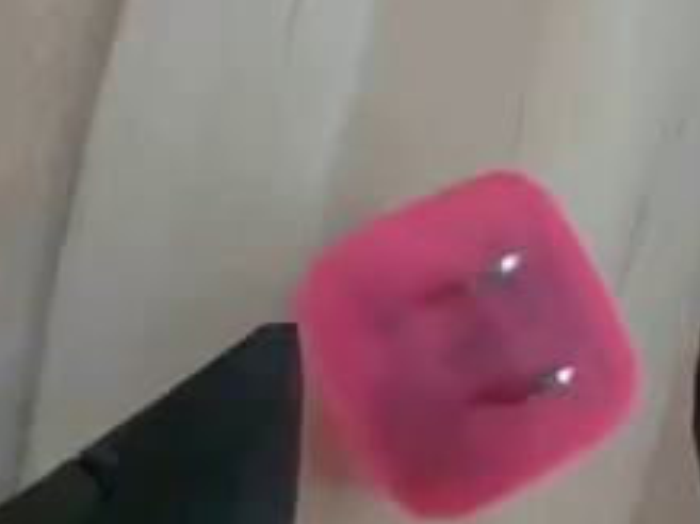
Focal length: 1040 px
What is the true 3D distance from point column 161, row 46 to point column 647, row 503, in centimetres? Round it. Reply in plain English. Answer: Around 10 centimeters.
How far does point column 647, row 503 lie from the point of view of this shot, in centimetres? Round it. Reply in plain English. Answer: It's roughly 16 centimeters from the lens.
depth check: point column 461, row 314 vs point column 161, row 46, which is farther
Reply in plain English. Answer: Point column 161, row 46 is the farther one.
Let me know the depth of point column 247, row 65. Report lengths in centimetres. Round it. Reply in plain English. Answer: Looks like 16 centimeters.
